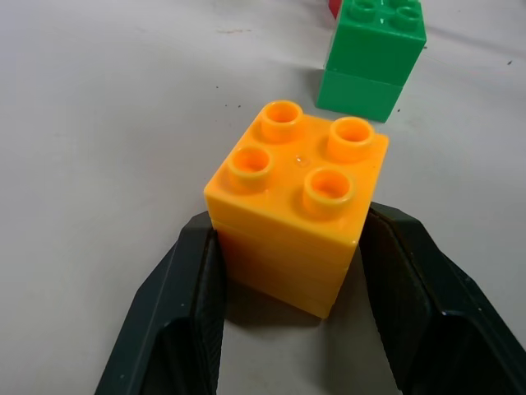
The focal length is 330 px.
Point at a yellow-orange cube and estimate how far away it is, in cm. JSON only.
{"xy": [296, 206], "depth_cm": 6.9}
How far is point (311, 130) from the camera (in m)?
0.086
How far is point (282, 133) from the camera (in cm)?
8.1
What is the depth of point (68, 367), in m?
0.079
